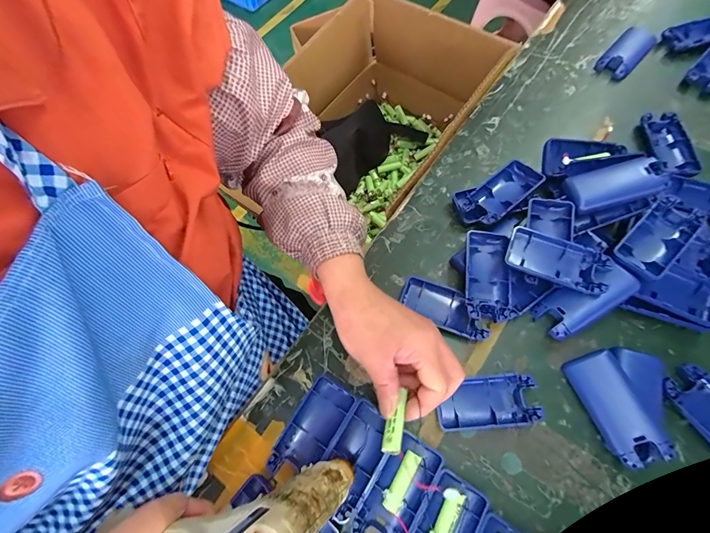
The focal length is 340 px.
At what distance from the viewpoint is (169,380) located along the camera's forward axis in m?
0.234

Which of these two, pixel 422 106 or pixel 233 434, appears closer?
pixel 233 434

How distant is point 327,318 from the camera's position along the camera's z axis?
36.8 cm

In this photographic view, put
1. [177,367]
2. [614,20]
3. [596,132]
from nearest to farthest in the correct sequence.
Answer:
[177,367] < [596,132] < [614,20]

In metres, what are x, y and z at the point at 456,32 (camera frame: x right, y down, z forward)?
(0.161, -0.372, 0.546)

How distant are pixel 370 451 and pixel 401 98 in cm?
68.7

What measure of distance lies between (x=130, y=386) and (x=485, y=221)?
0.344 meters

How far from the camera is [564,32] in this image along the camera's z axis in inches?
20.52

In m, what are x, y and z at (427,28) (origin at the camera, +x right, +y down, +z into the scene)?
(0.121, -0.399, 0.578)

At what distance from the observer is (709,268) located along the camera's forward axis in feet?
1.113

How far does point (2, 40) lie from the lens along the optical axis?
134 mm

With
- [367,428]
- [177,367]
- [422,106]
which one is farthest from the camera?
[422,106]

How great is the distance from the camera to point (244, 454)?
32.2cm

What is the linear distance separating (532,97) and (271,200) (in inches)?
15.44

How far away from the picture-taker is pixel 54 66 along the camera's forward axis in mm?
146

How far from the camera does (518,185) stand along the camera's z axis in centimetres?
39.9

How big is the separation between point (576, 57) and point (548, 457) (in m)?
0.529

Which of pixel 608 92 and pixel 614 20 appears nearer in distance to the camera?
pixel 608 92

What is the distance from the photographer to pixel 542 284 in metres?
0.355

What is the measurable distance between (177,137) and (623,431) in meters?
0.414

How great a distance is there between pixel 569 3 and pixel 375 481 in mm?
735

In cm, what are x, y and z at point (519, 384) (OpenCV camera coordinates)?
(15.5, 11.1, 32.3)
